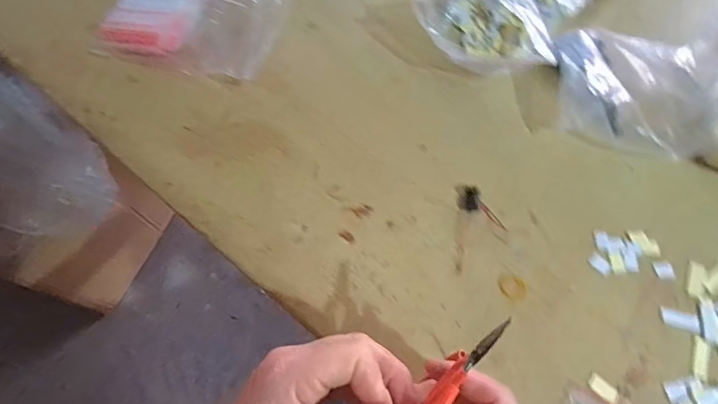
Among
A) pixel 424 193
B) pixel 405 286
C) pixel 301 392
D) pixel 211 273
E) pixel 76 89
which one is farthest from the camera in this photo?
pixel 211 273

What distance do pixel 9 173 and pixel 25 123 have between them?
0.280 ft

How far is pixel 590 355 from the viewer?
1.044 ft

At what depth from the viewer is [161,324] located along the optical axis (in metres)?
1.079

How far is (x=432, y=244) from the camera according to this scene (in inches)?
14.02

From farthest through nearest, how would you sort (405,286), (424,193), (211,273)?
(211,273)
(424,193)
(405,286)

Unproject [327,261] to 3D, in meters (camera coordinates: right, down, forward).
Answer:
(-0.025, 0.047, 0.352)

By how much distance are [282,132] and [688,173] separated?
379 mm

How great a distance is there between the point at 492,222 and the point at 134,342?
3.360ft

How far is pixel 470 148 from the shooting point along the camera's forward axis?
39.8 cm

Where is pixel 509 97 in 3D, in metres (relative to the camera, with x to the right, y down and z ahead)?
(0.150, -0.104, 0.418)

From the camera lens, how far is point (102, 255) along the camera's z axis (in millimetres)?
999

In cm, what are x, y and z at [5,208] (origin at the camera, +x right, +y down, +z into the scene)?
(-58.4, 0.9, 74.2)

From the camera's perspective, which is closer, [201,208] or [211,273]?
[201,208]

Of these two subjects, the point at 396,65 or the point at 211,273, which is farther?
the point at 211,273

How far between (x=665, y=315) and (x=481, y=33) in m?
0.312

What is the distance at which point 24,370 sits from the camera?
103.9 cm

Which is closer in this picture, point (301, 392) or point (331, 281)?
point (301, 392)

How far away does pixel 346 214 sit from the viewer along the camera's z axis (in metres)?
0.370

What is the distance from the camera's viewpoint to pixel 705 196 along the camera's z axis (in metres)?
0.373

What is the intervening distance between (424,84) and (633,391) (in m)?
0.310

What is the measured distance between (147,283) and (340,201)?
909 mm

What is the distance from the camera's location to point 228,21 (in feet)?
1.439
